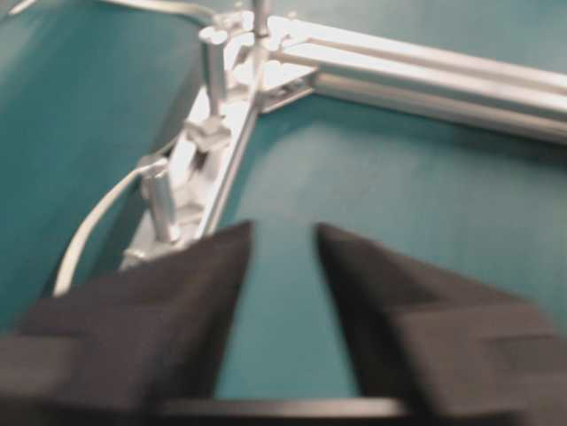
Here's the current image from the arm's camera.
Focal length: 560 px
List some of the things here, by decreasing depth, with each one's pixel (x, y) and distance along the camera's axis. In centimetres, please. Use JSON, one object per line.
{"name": "aluminum profile frame", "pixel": [431, 82], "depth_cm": 33.4}
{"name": "white cable", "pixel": [70, 260], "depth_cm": 28.3}
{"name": "silver metal post", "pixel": [213, 40], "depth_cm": 26.4}
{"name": "silver metal post", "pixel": [156, 188], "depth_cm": 22.7}

